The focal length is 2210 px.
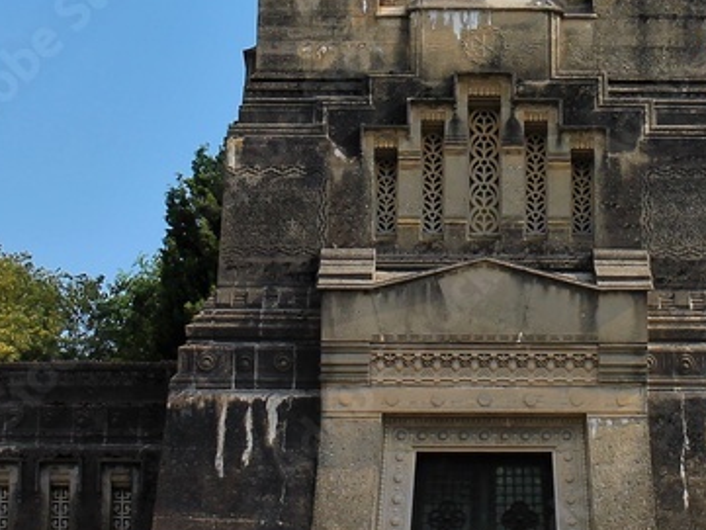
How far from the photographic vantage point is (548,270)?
26.3 m

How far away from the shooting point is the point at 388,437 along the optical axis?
2564 centimetres

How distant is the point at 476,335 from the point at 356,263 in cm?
169

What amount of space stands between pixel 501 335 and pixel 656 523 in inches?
110

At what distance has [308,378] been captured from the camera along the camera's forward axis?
26.0 m

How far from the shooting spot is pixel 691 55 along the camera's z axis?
28.1 metres

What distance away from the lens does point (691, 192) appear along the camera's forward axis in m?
27.1

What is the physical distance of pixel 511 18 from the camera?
27752mm

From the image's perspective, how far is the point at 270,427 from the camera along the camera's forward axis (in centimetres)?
2567

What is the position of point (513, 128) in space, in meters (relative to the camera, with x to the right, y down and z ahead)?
(1.96, -1.67, 26.96)

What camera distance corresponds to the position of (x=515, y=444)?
83.9 ft

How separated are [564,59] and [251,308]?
5.23 m

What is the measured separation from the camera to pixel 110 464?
92.9ft

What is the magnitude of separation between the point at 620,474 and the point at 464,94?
5.13 m

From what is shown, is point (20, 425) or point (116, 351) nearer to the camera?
point (20, 425)

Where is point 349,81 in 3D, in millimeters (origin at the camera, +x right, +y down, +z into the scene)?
(-51, -2332, 27988)

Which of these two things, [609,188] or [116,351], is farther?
[116,351]

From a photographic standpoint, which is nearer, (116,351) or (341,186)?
(341,186)

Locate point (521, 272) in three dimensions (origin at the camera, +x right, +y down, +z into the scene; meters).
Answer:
(1.96, 0.09, 25.73)

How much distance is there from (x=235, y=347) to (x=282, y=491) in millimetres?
1974

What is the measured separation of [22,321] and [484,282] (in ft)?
73.6
